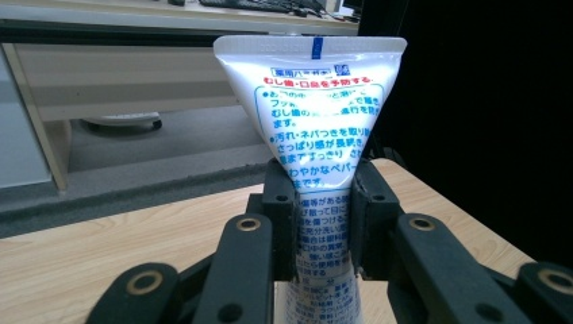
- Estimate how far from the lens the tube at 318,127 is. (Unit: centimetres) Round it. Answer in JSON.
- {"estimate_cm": 9}
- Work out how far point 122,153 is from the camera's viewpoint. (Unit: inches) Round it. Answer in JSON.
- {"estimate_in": 62}
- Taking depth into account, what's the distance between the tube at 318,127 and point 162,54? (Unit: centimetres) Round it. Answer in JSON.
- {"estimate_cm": 129}
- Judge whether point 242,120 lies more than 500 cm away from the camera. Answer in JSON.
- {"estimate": false}
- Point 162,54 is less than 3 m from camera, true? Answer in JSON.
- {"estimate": true}
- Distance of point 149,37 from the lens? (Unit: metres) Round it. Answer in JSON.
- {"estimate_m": 1.04}
